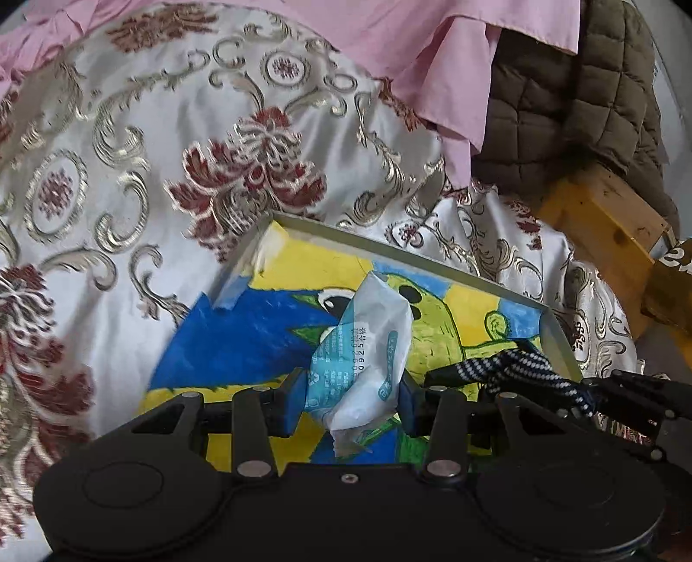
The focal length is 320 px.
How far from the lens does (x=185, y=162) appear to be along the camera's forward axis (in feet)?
0.85

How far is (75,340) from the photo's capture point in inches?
6.05

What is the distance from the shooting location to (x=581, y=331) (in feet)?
1.01

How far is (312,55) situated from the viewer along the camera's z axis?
0.34 metres

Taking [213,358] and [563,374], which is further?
[563,374]

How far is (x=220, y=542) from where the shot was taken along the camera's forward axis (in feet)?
0.13

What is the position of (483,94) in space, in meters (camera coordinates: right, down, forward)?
(0.235, -0.359, 0.451)

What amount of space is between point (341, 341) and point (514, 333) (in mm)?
270

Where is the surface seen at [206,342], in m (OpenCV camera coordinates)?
(-0.089, 0.028, 0.187)

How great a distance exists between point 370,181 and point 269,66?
0.632ft

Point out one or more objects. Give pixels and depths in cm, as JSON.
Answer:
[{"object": "shallow box", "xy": [242, 342], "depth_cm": 21.5}, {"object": "dotted cloth", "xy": [510, 368], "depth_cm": 16.9}, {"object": "white satin bedspread", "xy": [130, 173], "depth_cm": 22.5}, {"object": "brown quilted coat", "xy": [575, 95], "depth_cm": 38.8}]

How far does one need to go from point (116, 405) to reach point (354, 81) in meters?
0.43

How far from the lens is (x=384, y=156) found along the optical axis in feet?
1.18

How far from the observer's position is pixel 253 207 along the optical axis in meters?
0.31

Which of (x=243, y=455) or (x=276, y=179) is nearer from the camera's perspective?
(x=243, y=455)

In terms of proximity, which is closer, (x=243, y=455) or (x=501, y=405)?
(x=243, y=455)

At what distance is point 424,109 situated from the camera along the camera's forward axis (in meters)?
0.47

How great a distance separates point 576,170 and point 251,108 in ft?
1.85
